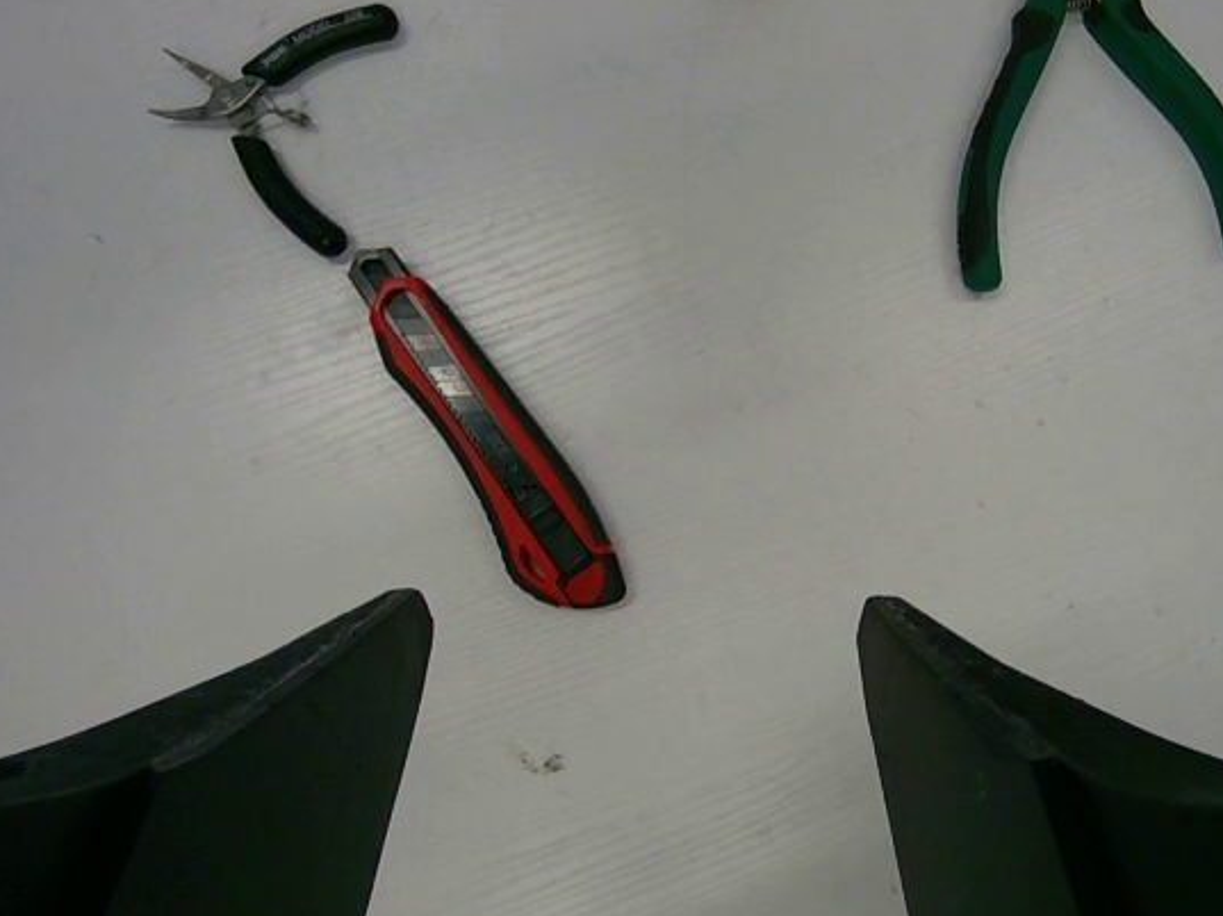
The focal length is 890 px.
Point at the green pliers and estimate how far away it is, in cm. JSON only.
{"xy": [1135, 33], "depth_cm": 33.3}
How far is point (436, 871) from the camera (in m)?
0.343
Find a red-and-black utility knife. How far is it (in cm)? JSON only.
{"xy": [554, 543], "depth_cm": 32.6}
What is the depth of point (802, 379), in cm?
34.4
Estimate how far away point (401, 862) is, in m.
0.343
